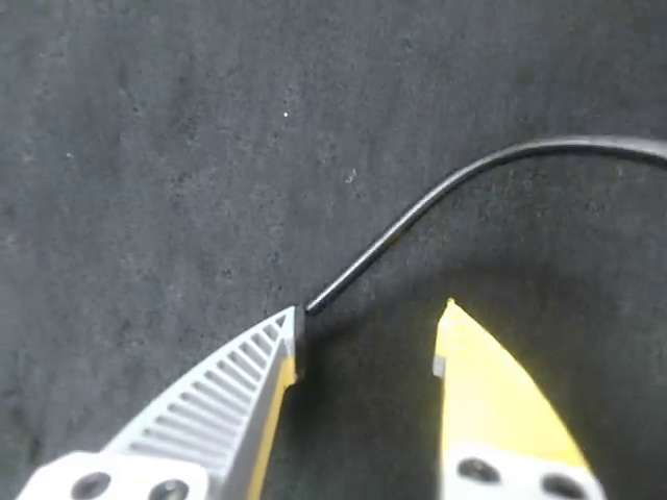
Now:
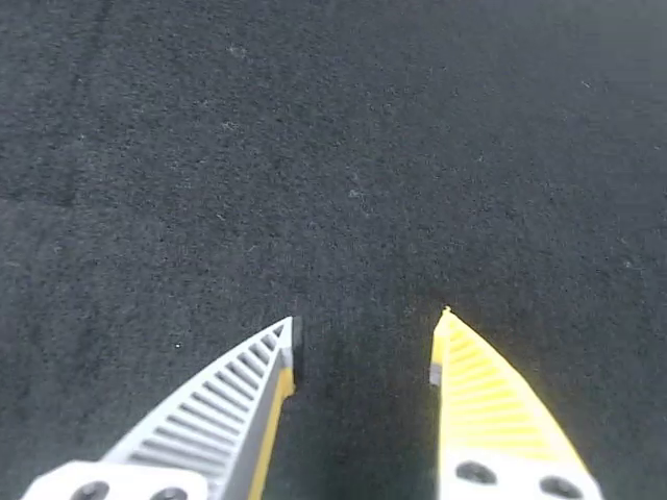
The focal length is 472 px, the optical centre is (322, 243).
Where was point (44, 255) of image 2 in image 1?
out of view
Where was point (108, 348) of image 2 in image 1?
[205, 105]
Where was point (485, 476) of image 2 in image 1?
on the gripper
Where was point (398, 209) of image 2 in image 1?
out of view
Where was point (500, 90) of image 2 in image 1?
out of view
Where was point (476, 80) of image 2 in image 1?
out of view
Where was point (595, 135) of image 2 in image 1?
out of view
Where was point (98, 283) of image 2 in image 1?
[191, 21]
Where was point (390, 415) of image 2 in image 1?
[526, 233]
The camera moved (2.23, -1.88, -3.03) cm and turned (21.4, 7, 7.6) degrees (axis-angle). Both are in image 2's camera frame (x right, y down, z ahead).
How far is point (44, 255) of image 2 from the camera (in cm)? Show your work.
Same point in image 1: out of view, so can't triangulate
Depth ~ 17.2 cm
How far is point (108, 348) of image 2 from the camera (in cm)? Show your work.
Same point in image 1: (205, 105)
Lens distortion: small
Corrected for the turn = (205, 105) rotated by (-21.4, -7, -7.6) degrees = (140, 304)
Shift in y = 304 - 348 = -44 px
Pixels from centre = 304 - 243 = 61 px
Depth = (focal length * move down - pixels from centre * move ahead) / shift = (472 * (-1.88) - 61 * (-3.03)) / (-44) = (-887.36 - (-184.83)) / (-44) = -702.53 / (-44) = 16.0 cm
